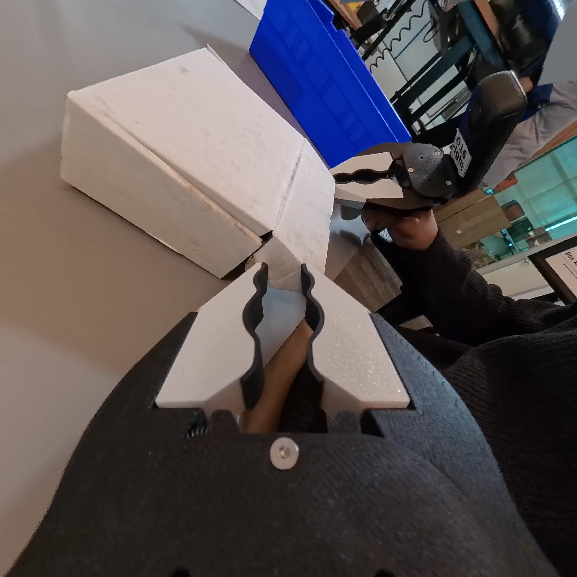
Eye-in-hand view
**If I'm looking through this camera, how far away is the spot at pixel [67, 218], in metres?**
0.13

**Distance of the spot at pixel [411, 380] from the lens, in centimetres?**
7

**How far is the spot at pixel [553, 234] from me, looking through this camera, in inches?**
186

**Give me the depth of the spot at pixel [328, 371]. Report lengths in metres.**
0.07

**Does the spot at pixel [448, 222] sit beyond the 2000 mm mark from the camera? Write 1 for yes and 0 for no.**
1

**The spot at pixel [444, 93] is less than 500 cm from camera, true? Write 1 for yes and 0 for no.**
1

